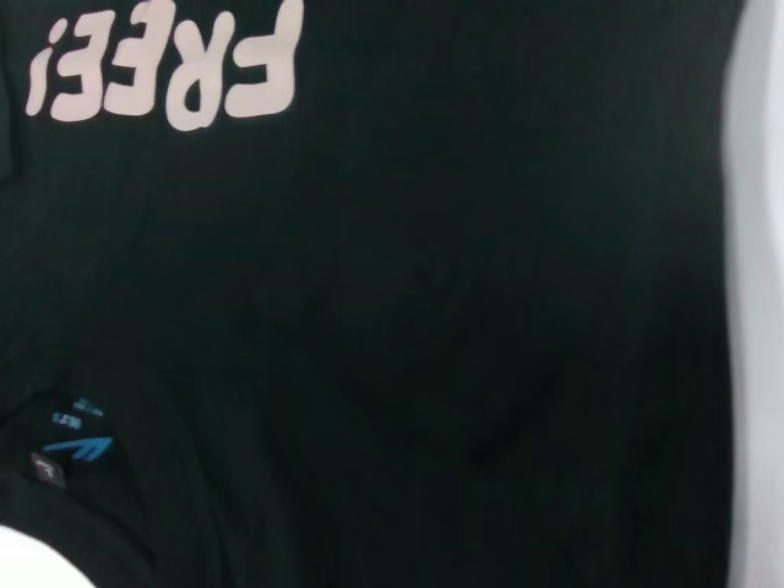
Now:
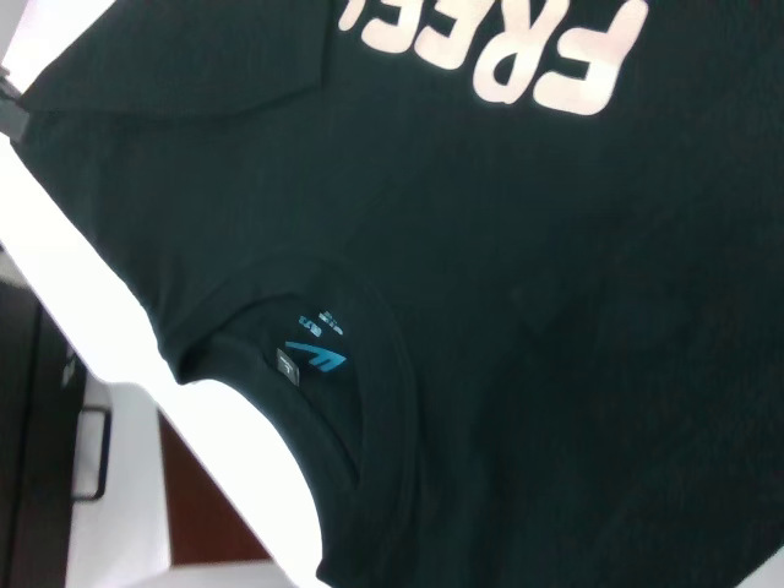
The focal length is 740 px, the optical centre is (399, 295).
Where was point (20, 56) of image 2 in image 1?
out of view
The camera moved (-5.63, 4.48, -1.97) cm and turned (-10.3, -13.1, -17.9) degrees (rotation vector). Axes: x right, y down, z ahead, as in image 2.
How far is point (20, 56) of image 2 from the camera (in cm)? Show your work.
Match in image 1: out of view, so can't triangulate
Depth ≈ 69.9 cm
